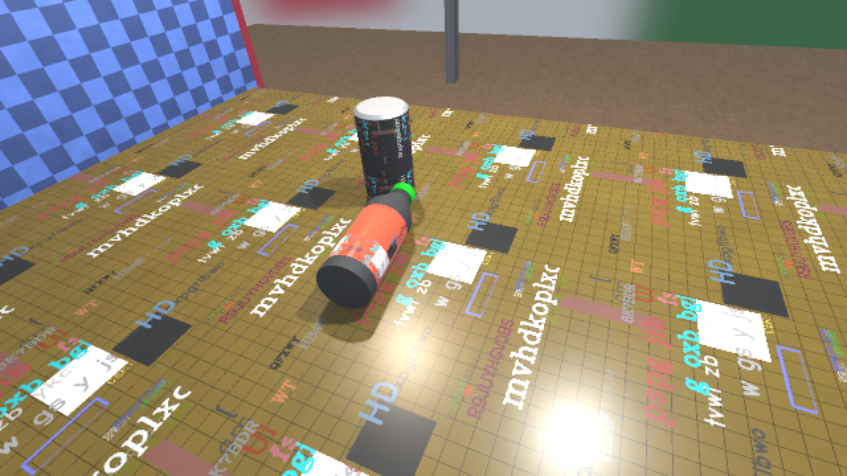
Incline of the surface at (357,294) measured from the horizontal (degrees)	90
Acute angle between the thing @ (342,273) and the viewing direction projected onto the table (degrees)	20
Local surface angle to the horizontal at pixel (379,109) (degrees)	1
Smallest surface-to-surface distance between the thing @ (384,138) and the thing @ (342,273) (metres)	0.01
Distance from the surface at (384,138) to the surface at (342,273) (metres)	0.19
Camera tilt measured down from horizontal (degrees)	39
